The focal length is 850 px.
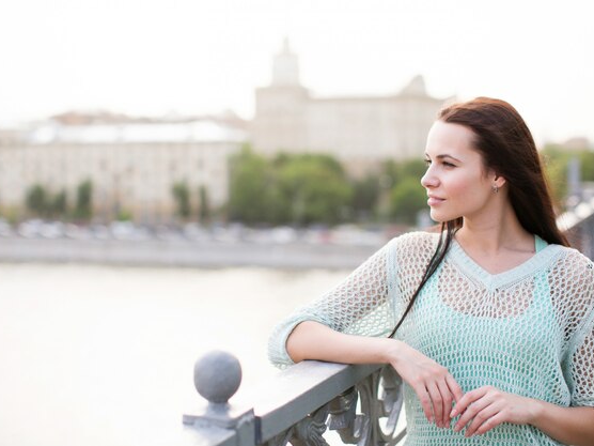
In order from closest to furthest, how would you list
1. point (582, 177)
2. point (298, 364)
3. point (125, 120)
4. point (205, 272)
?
point (298, 364) → point (205, 272) → point (582, 177) → point (125, 120)

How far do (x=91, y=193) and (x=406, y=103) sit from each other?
2395cm

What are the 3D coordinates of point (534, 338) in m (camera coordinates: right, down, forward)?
(0.38, 0.18, 1.34)

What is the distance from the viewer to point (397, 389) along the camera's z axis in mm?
1639

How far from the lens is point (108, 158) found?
57128 mm

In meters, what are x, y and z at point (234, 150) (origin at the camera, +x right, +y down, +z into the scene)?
(-4.09, -4.75, 55.63)

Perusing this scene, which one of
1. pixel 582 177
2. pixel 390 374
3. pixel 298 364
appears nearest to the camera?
pixel 298 364

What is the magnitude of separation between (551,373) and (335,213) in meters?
46.7

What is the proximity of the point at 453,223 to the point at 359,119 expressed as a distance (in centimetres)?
6114

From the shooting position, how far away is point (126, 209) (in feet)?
183

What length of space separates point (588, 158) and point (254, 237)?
20.1m

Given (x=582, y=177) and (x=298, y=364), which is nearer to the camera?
(x=298, y=364)

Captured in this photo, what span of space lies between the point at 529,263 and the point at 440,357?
221 mm

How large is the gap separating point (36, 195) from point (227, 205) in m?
12.2

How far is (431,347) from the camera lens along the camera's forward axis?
140 centimetres

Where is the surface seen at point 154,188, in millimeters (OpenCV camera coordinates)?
(-9371, -2247, 55947)

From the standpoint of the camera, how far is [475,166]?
1.40 metres

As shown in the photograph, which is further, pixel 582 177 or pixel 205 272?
pixel 582 177

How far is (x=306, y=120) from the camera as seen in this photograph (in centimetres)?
6228

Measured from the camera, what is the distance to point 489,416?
1.29m

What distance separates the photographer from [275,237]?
41.9m

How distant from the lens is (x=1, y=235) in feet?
145
